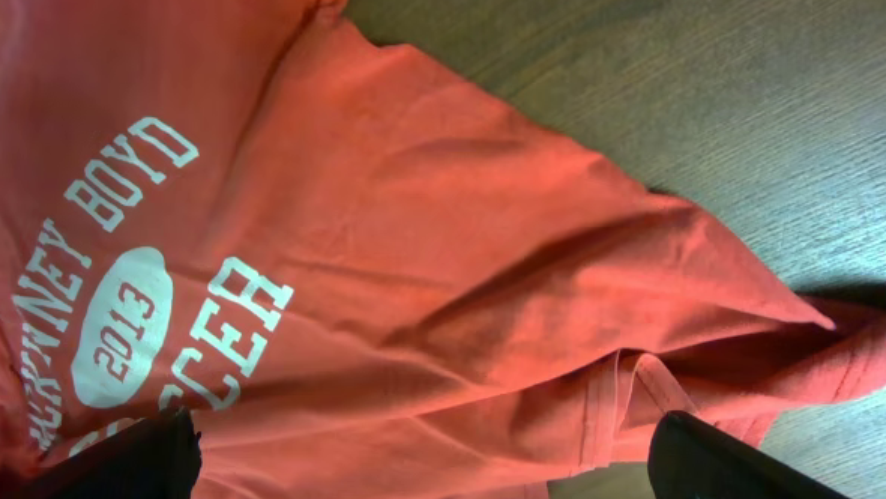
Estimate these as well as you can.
Distance from the fingertips to the T-shirt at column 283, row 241: 226 mm.
